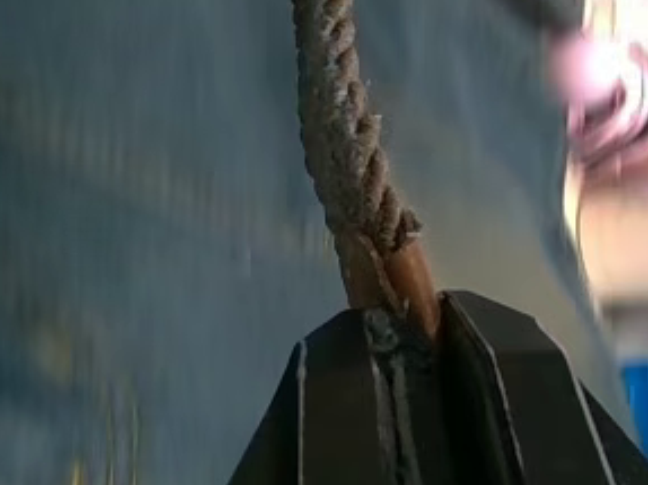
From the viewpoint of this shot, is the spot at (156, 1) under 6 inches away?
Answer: No.
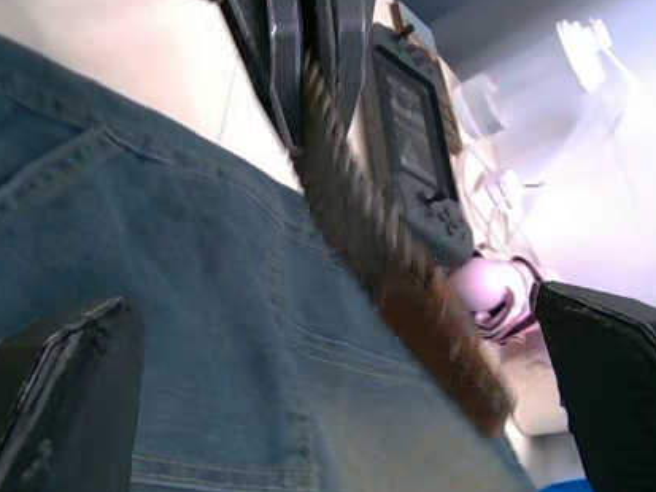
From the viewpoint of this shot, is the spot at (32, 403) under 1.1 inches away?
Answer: No.
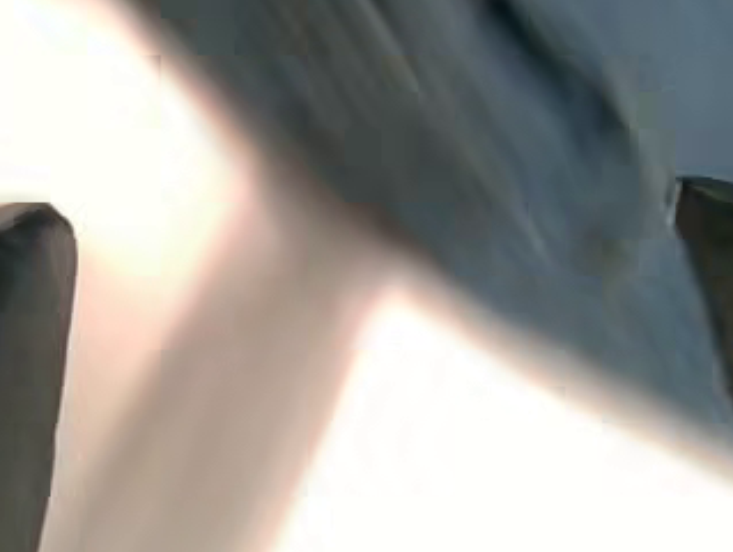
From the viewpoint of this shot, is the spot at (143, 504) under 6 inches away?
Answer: Yes.
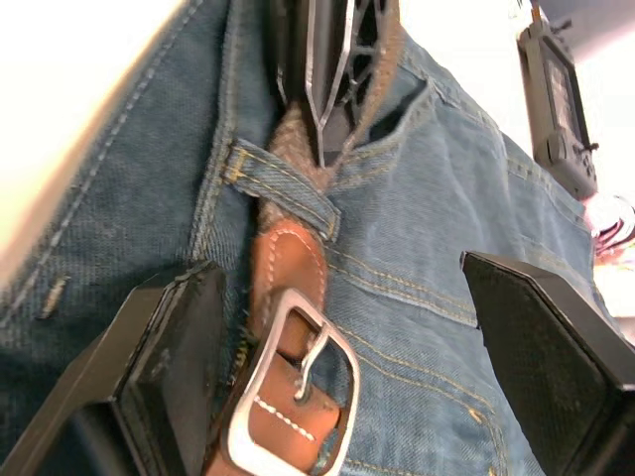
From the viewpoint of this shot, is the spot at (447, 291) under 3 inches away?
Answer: No.
